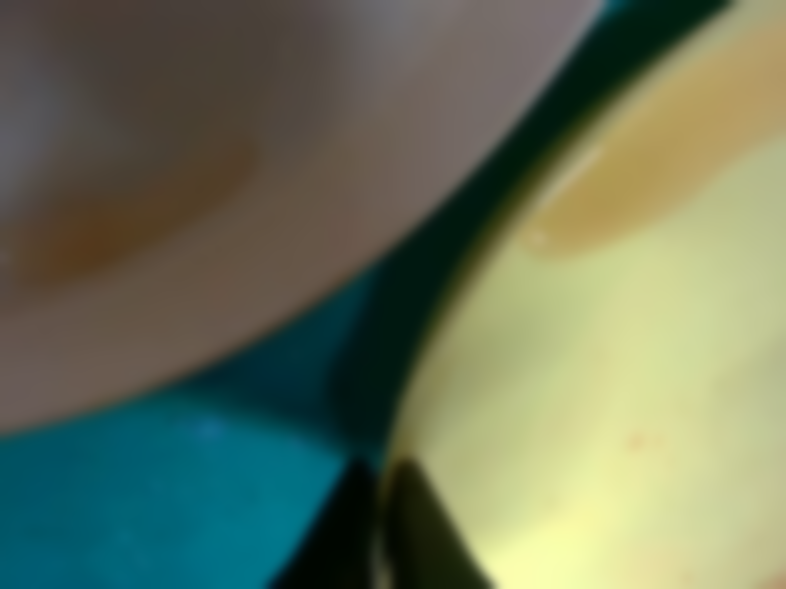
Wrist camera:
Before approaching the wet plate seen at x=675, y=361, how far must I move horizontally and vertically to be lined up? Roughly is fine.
Right 2 inches and up 1 inch.
